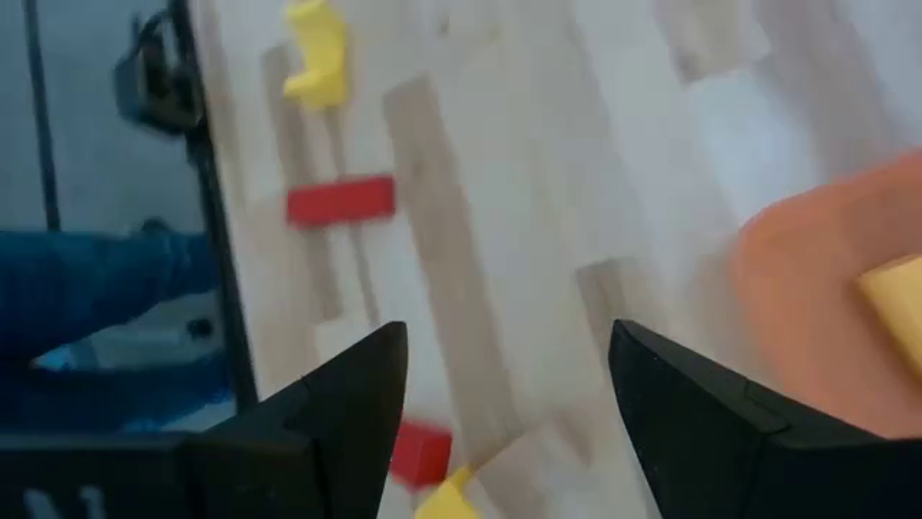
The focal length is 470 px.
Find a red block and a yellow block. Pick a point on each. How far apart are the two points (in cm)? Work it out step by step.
Red block: at (350, 201), depth: about 30.4 cm
Yellow block: at (319, 85), depth: about 30.5 cm
Offset in the image plane: about 7.8 cm
Depth offset = 30.5 - 30.4 = 0.1 cm
Distance = sqrt(offset in the image plane^2 + depth offset^2) = sqrt(7.8^2 + 0.1^2) = 7.8 cm
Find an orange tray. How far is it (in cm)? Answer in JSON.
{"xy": [830, 232], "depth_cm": 23.1}
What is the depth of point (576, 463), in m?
0.26
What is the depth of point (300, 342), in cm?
32.5
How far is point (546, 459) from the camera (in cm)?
25.4
